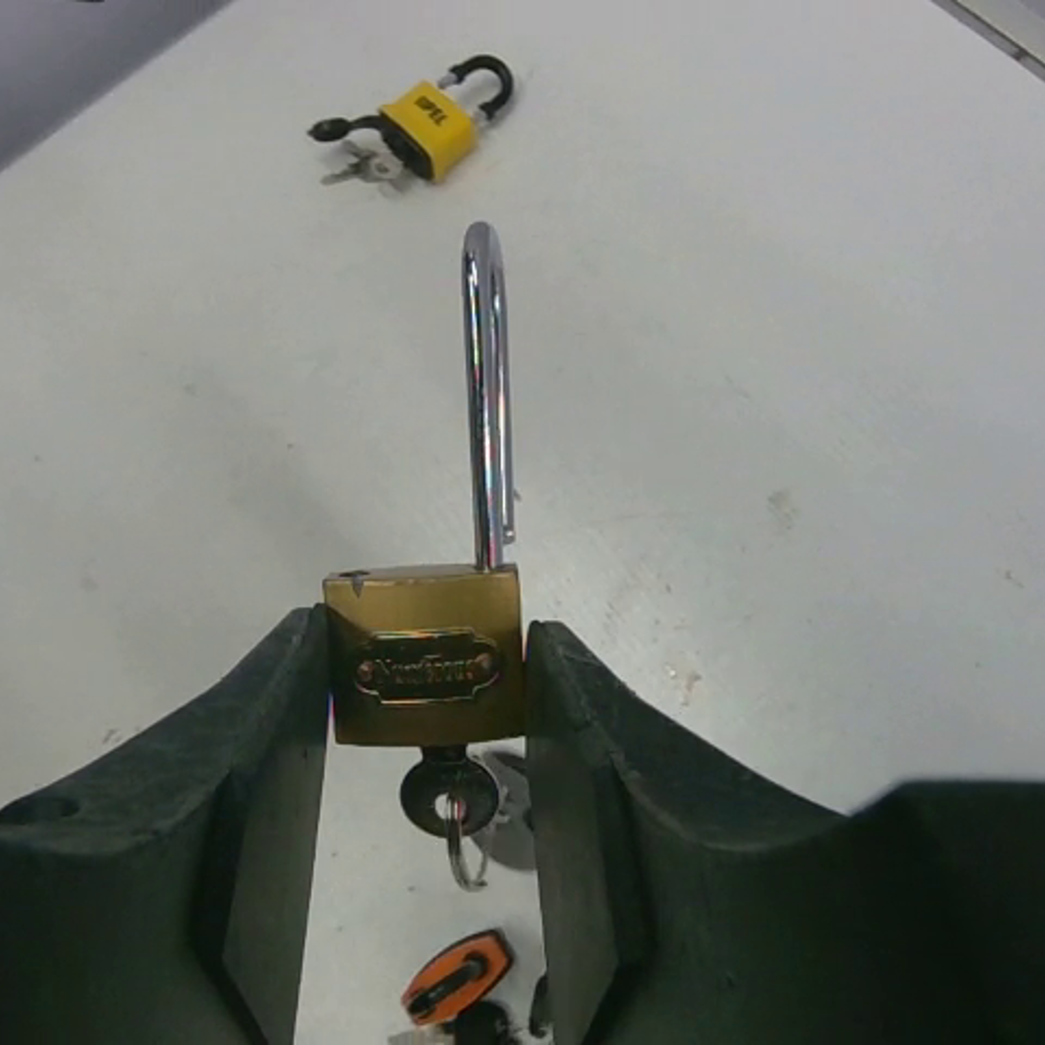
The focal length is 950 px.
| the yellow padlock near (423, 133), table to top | 3 centimeters. |
